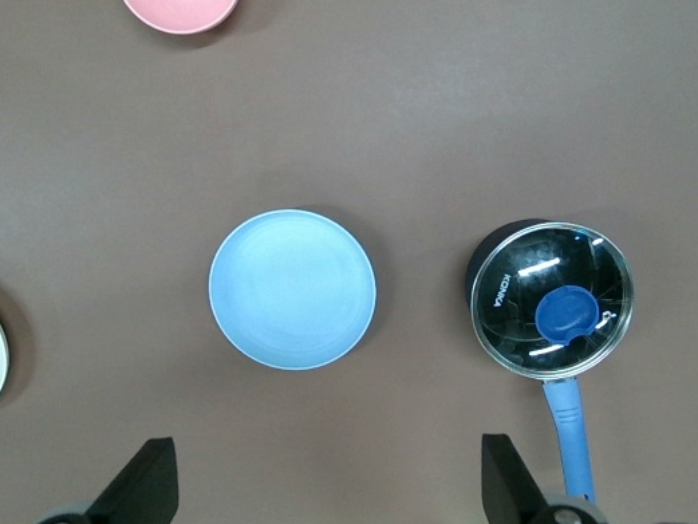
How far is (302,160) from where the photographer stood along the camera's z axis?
607 millimetres

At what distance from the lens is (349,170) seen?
0.61 metres

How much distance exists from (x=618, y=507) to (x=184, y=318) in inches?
24.08

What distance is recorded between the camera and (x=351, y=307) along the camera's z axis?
63.6 cm

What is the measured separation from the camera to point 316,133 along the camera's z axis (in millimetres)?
600

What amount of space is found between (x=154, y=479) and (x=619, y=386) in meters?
0.64

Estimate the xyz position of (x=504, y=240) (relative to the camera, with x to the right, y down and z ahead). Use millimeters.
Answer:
(161, -22, 533)

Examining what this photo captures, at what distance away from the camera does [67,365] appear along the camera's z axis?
676mm

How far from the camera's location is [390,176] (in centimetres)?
60.4

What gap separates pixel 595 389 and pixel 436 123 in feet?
1.25

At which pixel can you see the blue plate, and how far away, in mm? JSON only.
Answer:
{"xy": [291, 287], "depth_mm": 637}

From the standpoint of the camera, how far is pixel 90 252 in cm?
64.6

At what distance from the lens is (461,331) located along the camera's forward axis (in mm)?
635

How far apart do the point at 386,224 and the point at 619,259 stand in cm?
25.5

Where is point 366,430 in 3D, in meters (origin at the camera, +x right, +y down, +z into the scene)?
(0.023, 0.217, 0.669)

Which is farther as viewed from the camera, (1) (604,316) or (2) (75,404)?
(2) (75,404)

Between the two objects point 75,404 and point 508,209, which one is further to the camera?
point 75,404

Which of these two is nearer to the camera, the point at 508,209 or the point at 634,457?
the point at 508,209
